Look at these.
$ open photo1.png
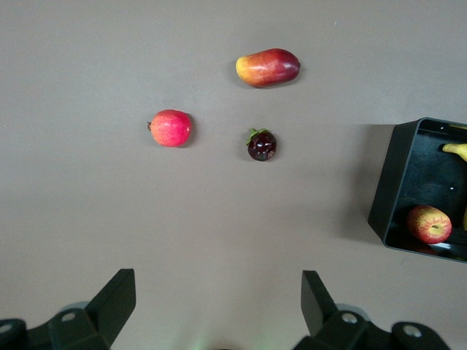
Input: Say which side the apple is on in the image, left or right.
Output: right
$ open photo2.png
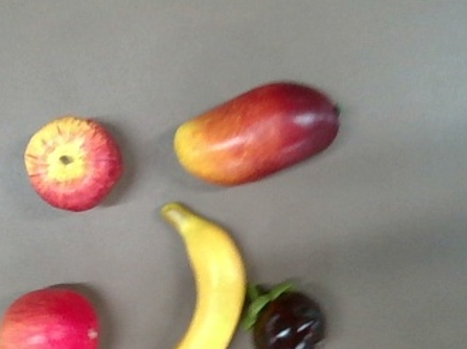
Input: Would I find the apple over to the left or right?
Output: left
